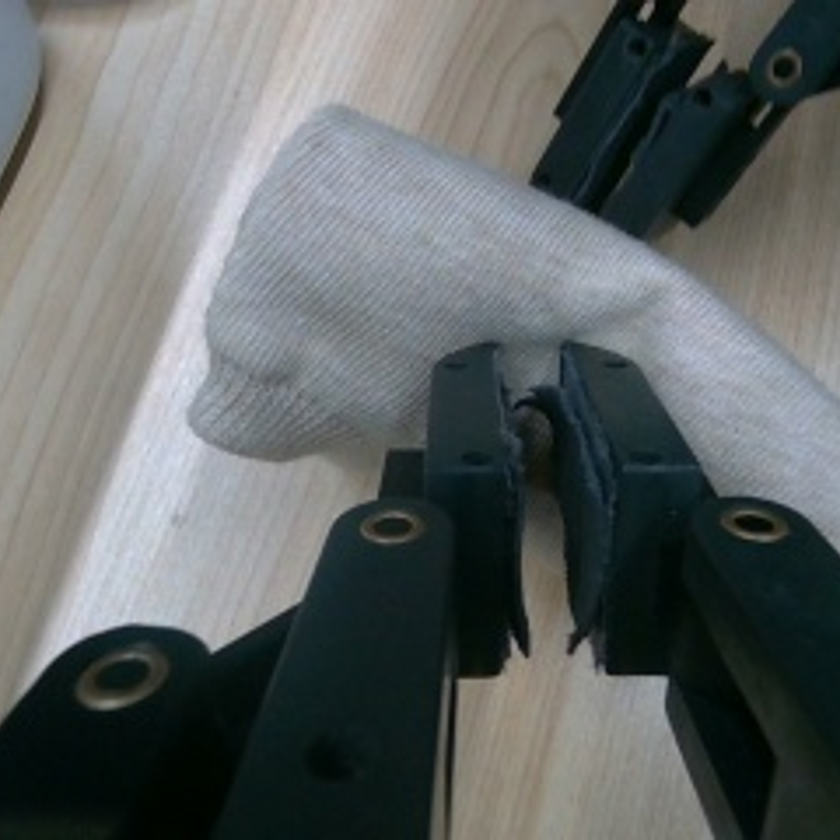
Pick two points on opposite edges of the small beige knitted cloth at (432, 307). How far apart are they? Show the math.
Physical size ≈ 8.8 cm
Edges: (221, 267), (819, 382)
Apparent size = √((819 − 221)² + (382 − 267)²) = 609 px
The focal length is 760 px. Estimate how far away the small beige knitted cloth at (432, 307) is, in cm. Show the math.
Distance = focal length × physical size ÷ apparent size = 760 × 8.8 ÷ 609 = 11.0 cm
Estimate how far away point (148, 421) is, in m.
0.147
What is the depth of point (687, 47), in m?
0.117
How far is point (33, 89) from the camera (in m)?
0.161
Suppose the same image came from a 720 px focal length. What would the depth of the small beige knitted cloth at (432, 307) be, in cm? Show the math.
Distance = focal length × physical size ÷ apparent size = 720 × 8.8 ÷ 609 = 10.4 cm
